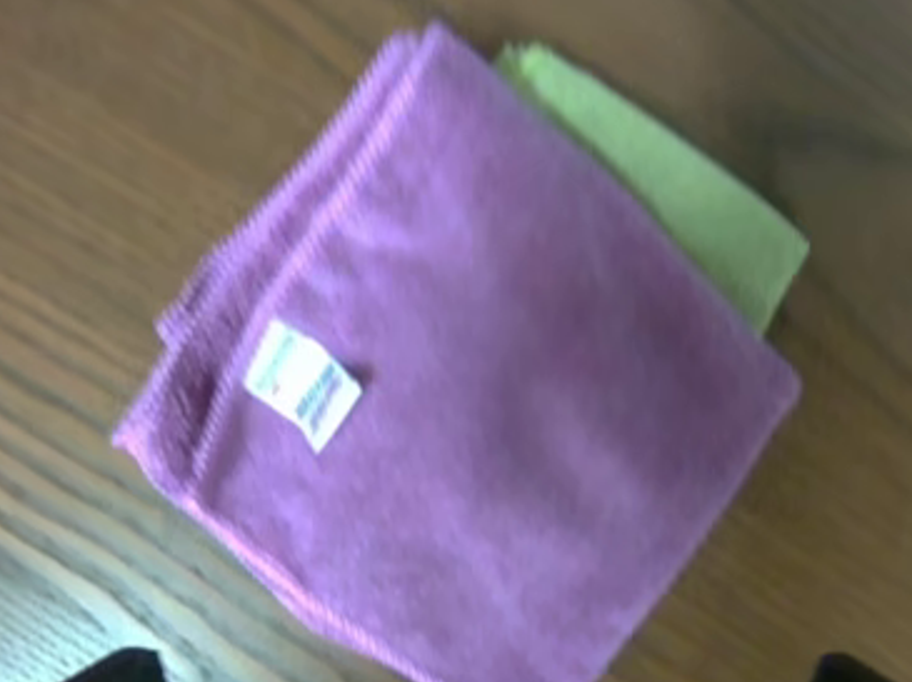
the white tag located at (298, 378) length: 30 mm
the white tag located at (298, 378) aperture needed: 21 mm
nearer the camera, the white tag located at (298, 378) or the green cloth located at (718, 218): The white tag
